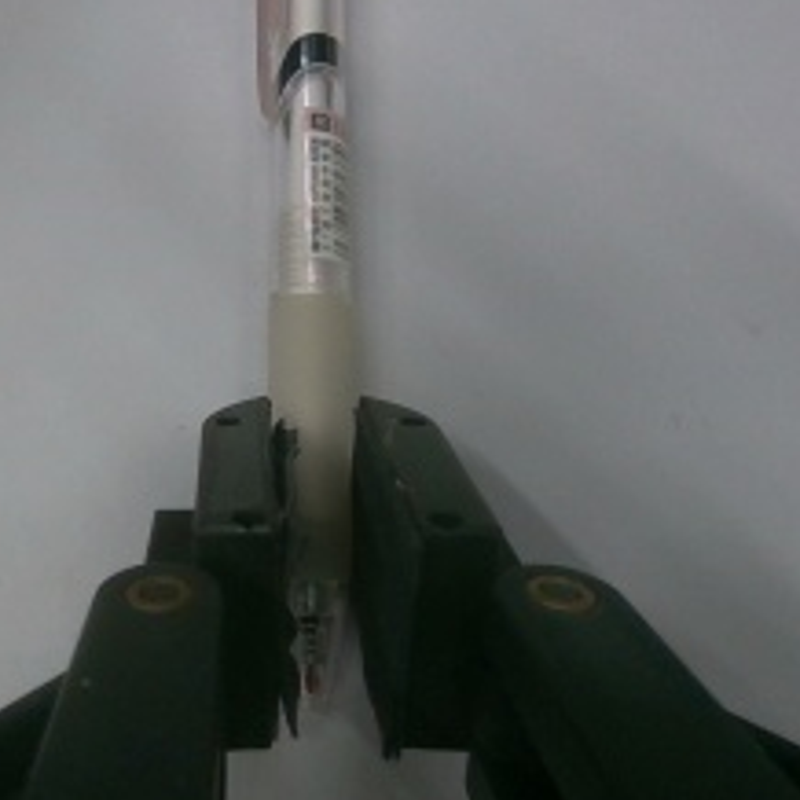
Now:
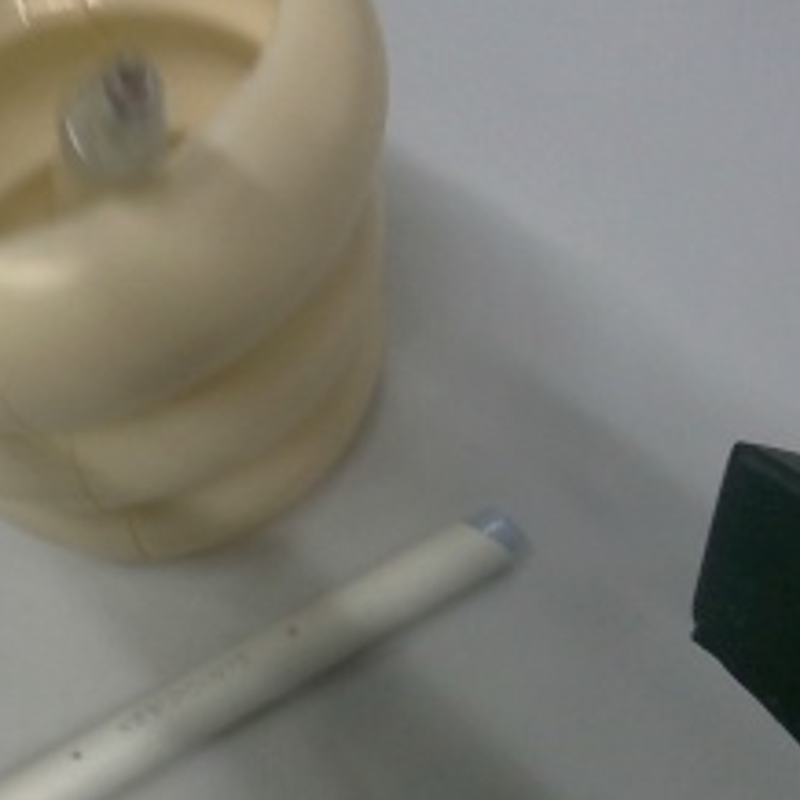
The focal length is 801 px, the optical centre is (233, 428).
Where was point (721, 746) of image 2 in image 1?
[64, 542]
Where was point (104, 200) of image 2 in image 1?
out of view
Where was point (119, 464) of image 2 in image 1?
out of view
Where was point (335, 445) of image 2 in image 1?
out of view
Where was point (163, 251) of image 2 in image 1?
out of view
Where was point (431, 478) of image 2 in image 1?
out of view
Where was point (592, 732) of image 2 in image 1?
out of view
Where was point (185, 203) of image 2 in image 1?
out of view
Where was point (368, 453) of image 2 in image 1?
out of view
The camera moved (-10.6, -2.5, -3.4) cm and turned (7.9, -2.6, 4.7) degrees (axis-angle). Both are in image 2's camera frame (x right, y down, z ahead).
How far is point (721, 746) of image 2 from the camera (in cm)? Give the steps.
Same point in image 1: (64, 542)
Lens distortion: small
With the camera's turn undone = (64, 542) rotated by (-7.9, 2.6, -4.7) degrees = (112, 669)
Disparity in x = 112 - 721 = -609 px
Pixels from centre = 112 - 233 = -121 px
Depth = (focal length · move right - pixels from centre · move ahead) / disparity = (801 · (-10.6) - (-121) · (-3.4)) / (-609) = (-8490.6 - 411.4) / (-609) = -8902 / (-609) = 14.6 cm
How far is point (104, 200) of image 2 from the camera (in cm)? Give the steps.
Same point in image 1: out of view, so can't triangulate
Depth by eye ≈ 9.2 cm
